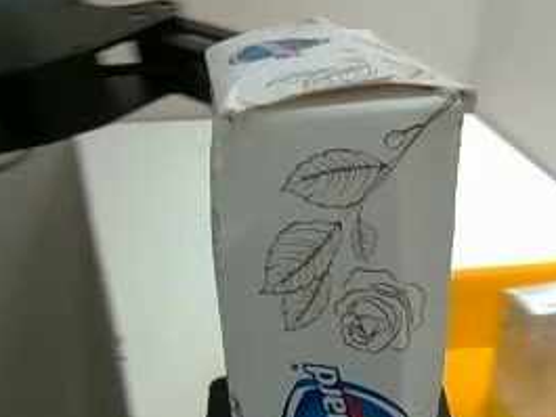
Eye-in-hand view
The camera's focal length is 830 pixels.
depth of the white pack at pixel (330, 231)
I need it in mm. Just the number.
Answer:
115
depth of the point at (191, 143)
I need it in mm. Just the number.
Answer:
969
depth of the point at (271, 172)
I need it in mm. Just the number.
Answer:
111
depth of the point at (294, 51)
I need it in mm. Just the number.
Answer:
133
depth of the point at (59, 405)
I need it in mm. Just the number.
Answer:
1192
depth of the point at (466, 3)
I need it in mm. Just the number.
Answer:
1050
